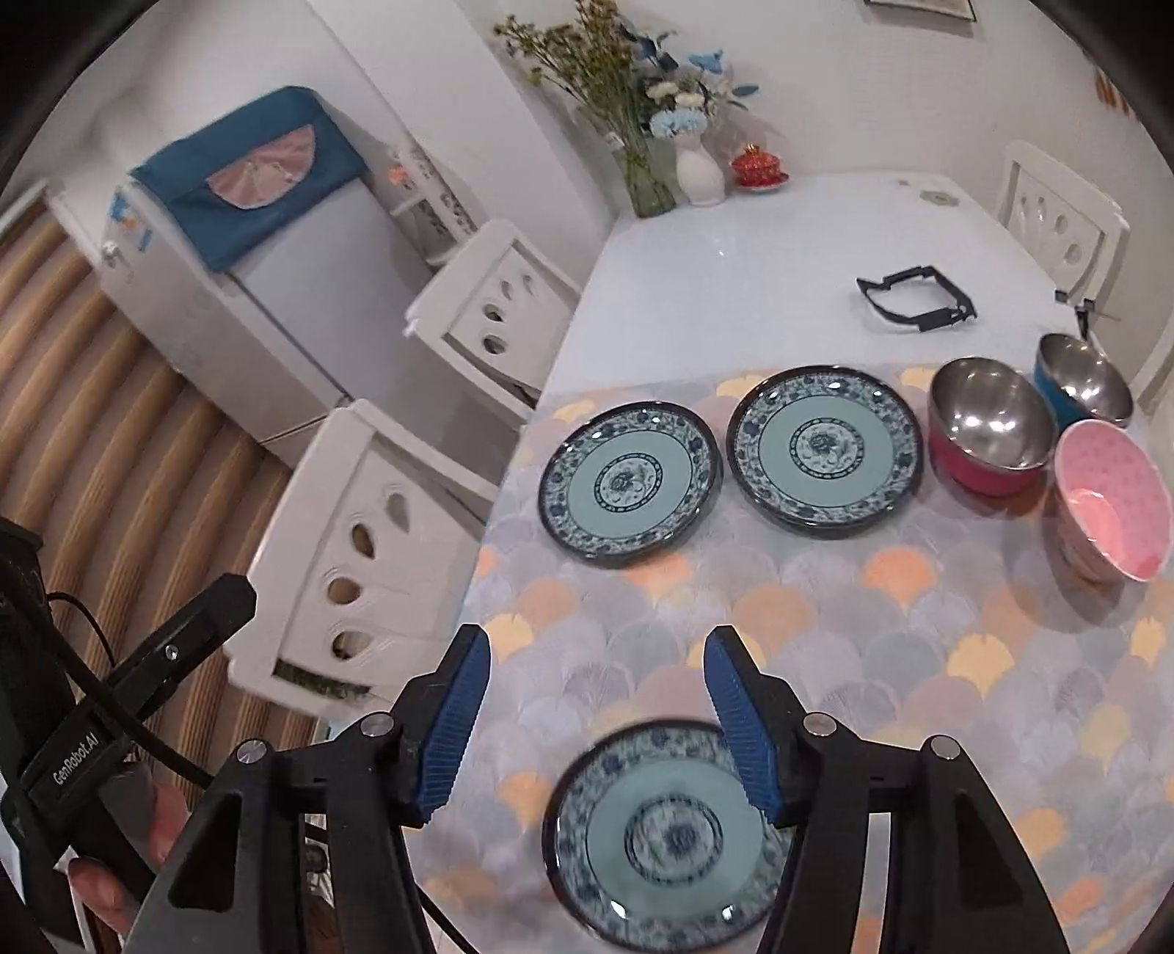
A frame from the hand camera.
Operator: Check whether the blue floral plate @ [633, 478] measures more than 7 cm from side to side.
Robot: yes
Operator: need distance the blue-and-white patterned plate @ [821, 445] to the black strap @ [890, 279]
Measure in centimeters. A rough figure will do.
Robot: 31
